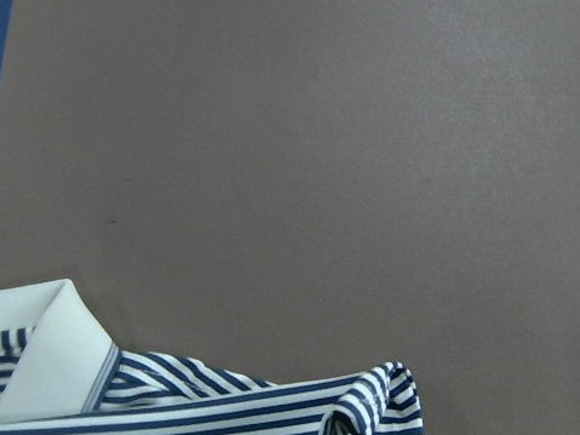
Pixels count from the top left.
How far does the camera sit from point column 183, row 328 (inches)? 10.1 in
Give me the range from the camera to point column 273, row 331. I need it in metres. 0.250 m
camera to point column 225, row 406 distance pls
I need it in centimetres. 23.5 cm
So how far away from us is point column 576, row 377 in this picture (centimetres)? 22.8 cm
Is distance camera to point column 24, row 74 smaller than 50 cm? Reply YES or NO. YES
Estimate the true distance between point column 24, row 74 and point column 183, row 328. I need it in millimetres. 161 mm
